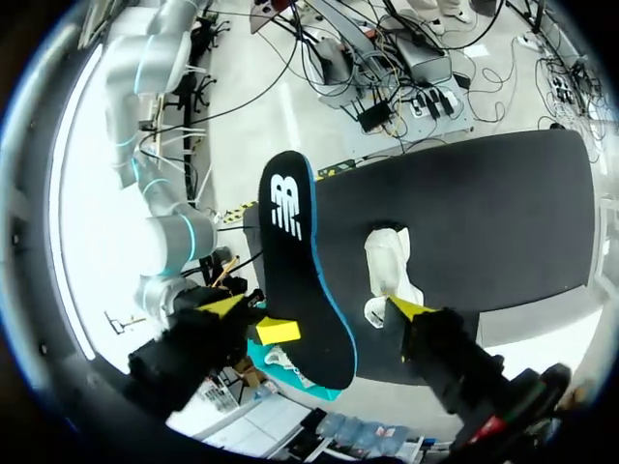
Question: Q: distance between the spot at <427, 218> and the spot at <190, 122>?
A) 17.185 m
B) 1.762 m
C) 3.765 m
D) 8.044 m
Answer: C

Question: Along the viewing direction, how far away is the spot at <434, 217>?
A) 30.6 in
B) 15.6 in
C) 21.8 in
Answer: B

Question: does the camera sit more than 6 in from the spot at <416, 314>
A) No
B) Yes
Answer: A

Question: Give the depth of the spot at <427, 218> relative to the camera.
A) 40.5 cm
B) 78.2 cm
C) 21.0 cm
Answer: A

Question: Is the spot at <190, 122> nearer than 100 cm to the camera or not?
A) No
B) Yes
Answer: A

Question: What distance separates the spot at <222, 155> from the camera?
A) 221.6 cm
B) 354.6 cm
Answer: A

